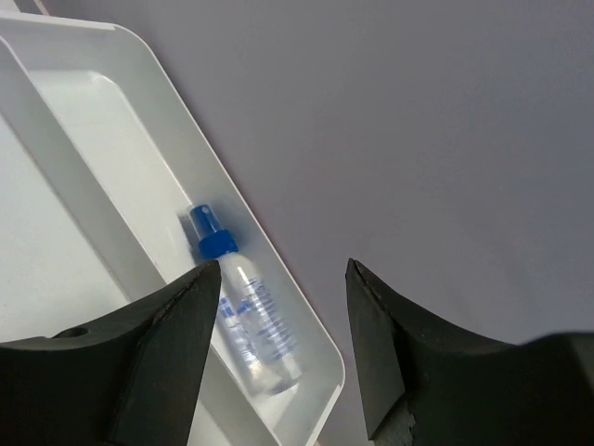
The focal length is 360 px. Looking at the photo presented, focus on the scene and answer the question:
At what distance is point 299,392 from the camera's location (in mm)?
230

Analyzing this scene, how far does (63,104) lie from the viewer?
0.700 feet

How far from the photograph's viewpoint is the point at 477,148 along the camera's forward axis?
16.3 cm

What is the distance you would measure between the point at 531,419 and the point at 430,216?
0.504 ft

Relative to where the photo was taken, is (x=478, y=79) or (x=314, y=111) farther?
(x=314, y=111)

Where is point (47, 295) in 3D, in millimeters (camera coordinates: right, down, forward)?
(-116, 31, 167)

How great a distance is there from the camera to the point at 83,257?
0.611 feet

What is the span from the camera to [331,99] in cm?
18.8

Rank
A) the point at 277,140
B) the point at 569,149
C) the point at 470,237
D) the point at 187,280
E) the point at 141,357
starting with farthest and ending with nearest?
the point at 277,140 → the point at 470,237 → the point at 569,149 → the point at 187,280 → the point at 141,357

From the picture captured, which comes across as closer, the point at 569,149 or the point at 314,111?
the point at 569,149

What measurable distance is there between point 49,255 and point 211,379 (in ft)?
0.331

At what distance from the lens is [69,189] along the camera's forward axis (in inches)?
7.19

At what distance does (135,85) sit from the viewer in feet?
0.796

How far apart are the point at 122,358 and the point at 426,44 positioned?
0.166m

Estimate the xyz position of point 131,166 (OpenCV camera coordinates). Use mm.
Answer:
(-106, -40, 232)

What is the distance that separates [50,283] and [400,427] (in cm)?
16.8

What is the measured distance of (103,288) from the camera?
7.37 inches
